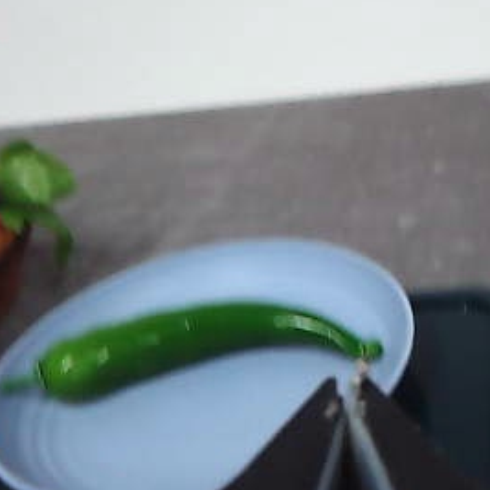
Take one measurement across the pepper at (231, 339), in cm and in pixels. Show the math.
True size ≈ 14.4 cm
Edges: (36, 367), (339, 325)
Size in the image = √((339 − 36)² + (367 − 325)²) = 306 px
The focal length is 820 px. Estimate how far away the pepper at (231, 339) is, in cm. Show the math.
Depth = focal length × true size ÷ size in the image = 820 × 14.4 ÷ 306 = 38.6 cm
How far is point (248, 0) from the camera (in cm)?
74.2
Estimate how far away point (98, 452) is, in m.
0.369
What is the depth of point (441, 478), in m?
0.096
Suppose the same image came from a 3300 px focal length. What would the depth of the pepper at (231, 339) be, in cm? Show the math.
Depth = focal length × true size ÷ size in the image = 3300 × 14.4 ÷ 306 = 155.3 cm
